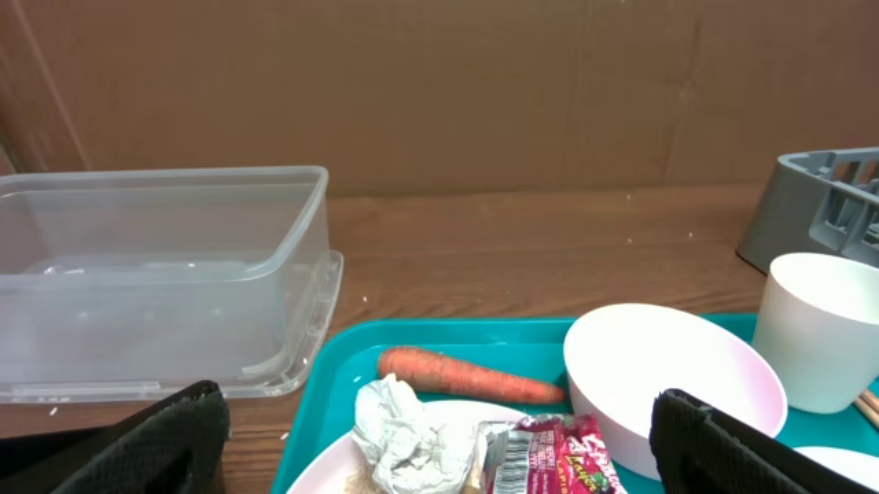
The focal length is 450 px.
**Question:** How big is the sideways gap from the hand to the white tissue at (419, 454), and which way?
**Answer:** Around 1.0 centimeters left.

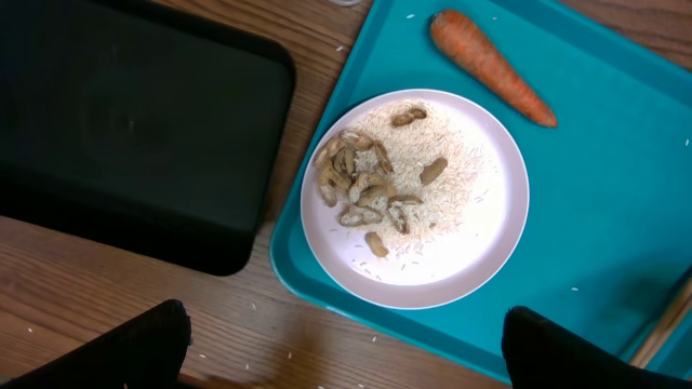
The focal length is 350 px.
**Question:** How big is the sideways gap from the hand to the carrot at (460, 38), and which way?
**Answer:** Around 8.2 centimeters right.

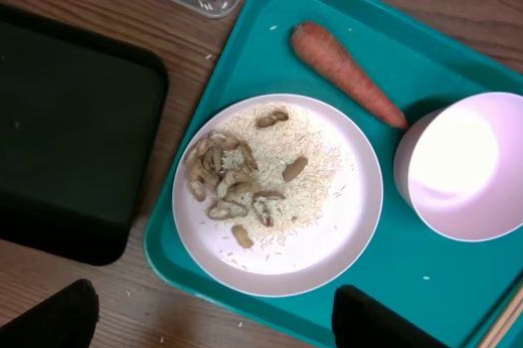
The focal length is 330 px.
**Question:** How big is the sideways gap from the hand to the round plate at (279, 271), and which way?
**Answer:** Around 6.2 centimeters right.

